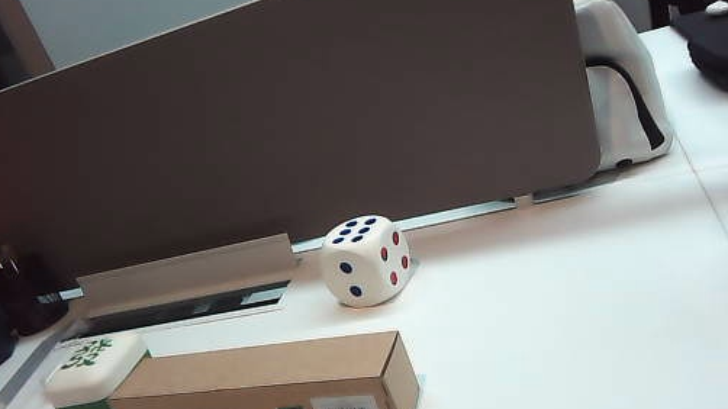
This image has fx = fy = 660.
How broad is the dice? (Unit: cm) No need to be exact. 11
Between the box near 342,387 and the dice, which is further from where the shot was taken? dice
